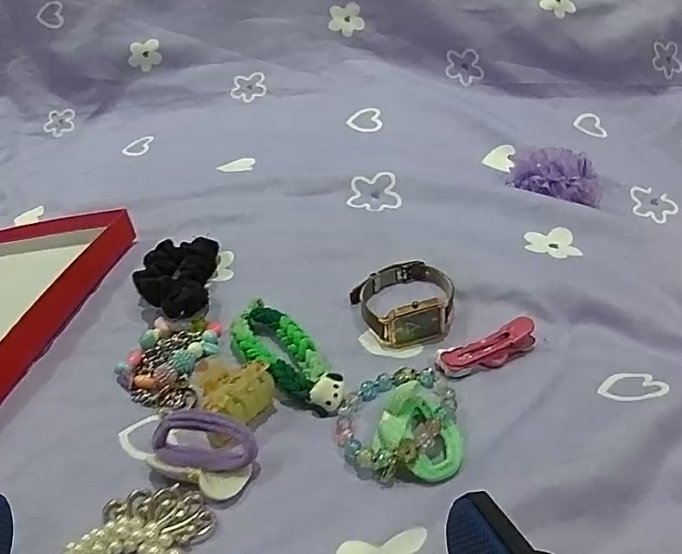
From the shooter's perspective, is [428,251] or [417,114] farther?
[417,114]

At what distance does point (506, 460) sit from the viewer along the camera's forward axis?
0.701ft

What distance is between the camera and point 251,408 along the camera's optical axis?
249mm

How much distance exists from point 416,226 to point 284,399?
17.5 cm

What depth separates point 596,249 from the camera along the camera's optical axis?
1.117 feet

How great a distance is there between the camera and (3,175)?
552mm

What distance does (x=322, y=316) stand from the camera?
31.8cm

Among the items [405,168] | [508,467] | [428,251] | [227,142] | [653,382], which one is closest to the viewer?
[508,467]

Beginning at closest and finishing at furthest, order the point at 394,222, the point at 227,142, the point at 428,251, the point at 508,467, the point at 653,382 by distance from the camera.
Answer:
the point at 508,467
the point at 653,382
the point at 428,251
the point at 394,222
the point at 227,142

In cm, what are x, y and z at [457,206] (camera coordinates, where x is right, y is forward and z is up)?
(9.0, 39.8, 5.4)

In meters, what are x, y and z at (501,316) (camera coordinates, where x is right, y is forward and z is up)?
(0.094, 0.300, -0.021)

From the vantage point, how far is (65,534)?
0.619 ft

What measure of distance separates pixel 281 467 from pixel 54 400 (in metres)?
0.149

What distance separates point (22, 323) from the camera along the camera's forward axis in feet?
0.963

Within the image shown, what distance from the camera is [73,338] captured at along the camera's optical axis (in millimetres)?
324

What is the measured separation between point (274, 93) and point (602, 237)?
0.383 m

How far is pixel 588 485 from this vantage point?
19.0 centimetres

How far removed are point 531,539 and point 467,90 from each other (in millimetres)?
479

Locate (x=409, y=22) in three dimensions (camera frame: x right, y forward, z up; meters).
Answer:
(0.088, 0.549, 0.284)

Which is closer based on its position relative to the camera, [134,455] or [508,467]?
[508,467]

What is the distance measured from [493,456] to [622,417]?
65 millimetres

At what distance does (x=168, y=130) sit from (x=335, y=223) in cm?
27.3

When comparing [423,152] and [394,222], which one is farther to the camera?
[423,152]
